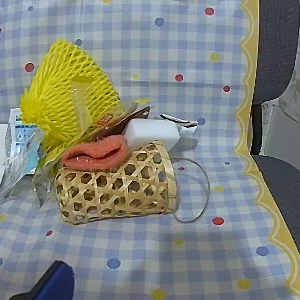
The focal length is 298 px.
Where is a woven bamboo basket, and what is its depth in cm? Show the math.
Pixel: (116, 187)
Edge pixels: (56, 190), (175, 175)
Span in pixels = sqrt((175 - 56)**2 + (190 - 175)**2) = 120 px
Physical span ~ 13.9 cm
Depth = focal length * physical span / span in pixels = 298 * 13.9 / 120 = 34.5 cm
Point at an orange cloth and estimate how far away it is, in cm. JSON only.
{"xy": [95, 153], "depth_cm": 30.4}
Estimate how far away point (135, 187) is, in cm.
33.3
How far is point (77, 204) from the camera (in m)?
0.32
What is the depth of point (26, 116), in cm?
31.6
